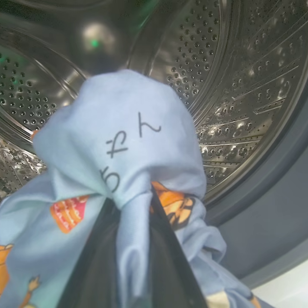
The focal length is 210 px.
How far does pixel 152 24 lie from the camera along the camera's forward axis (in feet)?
1.184

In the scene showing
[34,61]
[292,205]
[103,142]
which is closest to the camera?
[103,142]

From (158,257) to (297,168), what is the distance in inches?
5.84

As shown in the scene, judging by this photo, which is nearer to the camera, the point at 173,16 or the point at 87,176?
the point at 87,176

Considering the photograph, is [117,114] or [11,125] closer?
[117,114]

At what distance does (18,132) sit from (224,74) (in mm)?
429

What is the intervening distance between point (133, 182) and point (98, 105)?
35mm

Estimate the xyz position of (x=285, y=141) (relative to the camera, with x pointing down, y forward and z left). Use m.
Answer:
(-0.010, 0.185, -0.109)

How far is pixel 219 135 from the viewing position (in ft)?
1.357

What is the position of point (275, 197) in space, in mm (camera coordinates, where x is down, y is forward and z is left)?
(36, 178, -98)

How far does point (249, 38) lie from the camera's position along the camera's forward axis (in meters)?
0.373

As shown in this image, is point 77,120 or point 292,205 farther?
point 292,205

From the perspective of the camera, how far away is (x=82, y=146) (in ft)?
0.280

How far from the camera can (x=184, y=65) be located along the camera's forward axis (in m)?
0.423

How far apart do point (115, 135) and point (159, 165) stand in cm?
2.2

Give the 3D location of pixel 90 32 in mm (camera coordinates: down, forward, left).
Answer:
(-197, 341, 103)

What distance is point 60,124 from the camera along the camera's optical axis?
0.286 ft

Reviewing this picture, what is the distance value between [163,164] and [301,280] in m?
0.212

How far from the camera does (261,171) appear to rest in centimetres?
19.9

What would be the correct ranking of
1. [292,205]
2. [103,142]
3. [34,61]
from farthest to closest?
[34,61] > [292,205] > [103,142]

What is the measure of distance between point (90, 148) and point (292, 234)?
15.7cm

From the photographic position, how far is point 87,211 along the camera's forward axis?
3.56 inches

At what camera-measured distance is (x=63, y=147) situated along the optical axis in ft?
0.291
